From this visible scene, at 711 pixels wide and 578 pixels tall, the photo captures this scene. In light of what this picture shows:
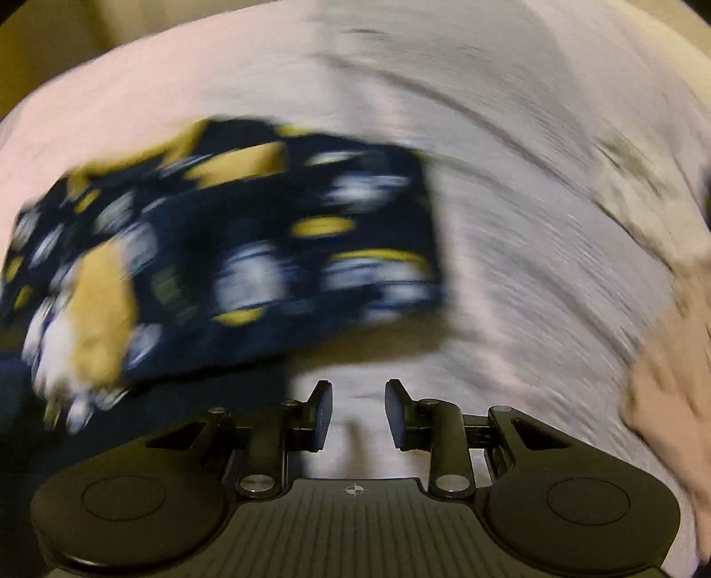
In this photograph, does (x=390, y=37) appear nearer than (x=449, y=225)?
No

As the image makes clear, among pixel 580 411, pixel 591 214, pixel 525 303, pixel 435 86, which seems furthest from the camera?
pixel 435 86

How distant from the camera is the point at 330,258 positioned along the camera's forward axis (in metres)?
0.222

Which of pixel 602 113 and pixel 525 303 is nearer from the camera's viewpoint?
pixel 525 303

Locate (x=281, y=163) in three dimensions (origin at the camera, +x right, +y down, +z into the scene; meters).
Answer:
(-0.059, -0.121, 0.255)

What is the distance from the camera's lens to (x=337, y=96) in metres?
0.359

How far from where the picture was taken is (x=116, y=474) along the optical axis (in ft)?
0.155

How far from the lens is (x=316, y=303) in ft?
0.687

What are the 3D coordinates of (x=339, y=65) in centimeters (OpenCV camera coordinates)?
(-1.7, -35.6, 38.8)

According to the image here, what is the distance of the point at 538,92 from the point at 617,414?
384 mm

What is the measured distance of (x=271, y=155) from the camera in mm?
257

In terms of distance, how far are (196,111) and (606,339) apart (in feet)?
1.824

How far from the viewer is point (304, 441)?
3.33 inches

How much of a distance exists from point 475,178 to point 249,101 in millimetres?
314

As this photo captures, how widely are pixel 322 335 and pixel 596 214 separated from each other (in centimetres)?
31.2

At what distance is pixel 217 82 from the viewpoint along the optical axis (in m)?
0.409

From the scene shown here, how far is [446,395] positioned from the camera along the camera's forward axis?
0.200 m

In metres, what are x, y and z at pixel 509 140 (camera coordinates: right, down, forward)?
(0.182, -0.193, 0.313)

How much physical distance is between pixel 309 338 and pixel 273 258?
0.062 metres

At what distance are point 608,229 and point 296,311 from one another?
1.056 ft

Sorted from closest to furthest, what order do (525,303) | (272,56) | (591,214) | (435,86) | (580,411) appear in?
(580,411) < (525,303) < (591,214) < (435,86) < (272,56)

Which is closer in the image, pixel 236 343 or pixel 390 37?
pixel 236 343

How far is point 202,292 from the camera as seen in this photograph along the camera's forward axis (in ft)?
0.698
